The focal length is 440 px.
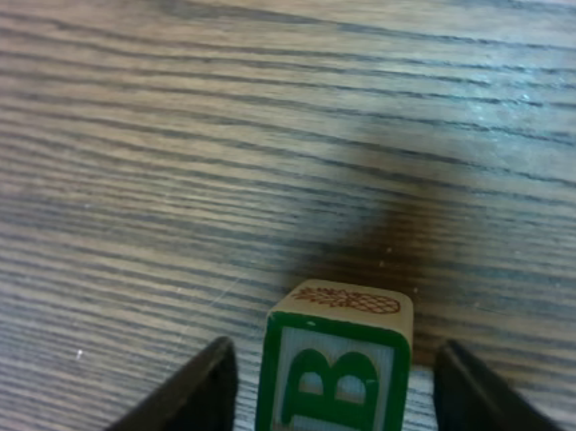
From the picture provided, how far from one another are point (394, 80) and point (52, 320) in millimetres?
125

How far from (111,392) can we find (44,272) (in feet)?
0.14

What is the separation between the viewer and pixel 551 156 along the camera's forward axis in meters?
0.10

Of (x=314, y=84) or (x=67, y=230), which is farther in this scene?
(x=67, y=230)

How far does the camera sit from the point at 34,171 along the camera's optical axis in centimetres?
14.0

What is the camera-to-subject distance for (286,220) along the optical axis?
0.12 m

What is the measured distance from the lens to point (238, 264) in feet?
0.40

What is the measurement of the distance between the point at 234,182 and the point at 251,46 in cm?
3.7

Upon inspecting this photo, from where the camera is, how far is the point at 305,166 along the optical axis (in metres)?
0.12

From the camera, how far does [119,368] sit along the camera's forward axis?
0.447ft

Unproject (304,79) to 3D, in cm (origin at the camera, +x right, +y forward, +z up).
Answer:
(0.4, 11.4, 3.6)

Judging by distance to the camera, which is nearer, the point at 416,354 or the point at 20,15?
the point at 416,354

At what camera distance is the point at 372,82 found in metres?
0.11

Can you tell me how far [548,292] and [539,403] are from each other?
0.03m

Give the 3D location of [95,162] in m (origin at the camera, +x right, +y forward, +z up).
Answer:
(-0.056, 0.134, 0.016)

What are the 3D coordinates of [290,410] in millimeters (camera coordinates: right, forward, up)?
(1, 88, -39)

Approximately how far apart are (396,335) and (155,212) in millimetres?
79

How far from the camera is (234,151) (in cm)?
12.1

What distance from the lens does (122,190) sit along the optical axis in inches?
5.19

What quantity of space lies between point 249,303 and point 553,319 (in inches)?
3.10

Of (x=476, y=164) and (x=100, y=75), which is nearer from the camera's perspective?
(x=476, y=164)
